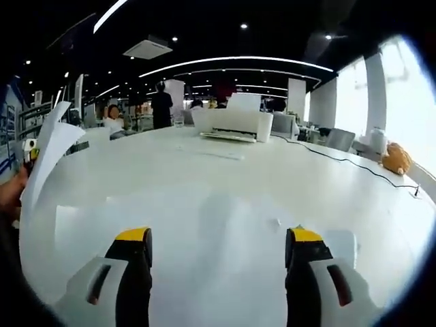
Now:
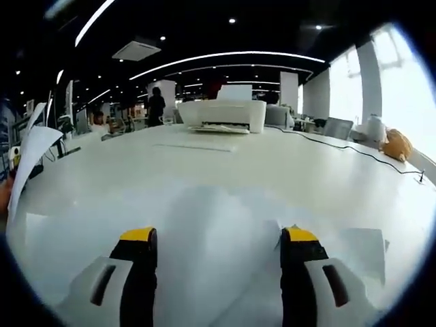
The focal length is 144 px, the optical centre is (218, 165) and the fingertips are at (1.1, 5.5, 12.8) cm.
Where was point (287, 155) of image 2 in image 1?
[288, 166]
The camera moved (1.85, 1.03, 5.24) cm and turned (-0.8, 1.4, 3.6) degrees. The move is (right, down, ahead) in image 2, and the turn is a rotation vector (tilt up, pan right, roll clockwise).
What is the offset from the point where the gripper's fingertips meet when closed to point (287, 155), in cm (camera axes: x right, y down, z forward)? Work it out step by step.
Match in image 1: (288, 166)
Lens distortion: small
With the camera's turn undone = (288, 166) rotated by (0.8, -1.4, -3.6) degrees = (284, 160)
Disparity in y = 160 - 155 = 5 px, too small to triangulate
Depth by eye ≈ 32.7 cm
Right of the camera ≈ 17.0 cm
Down from the camera ≈ -2.5 cm
Offset = (right, down, depth) - fingertips = (17.0, -2.5, 32.7) - (1.1, 5.5, 12.8) = (15.9, -8.0, 19.9) cm
Would closing now pinch that exact spot? no
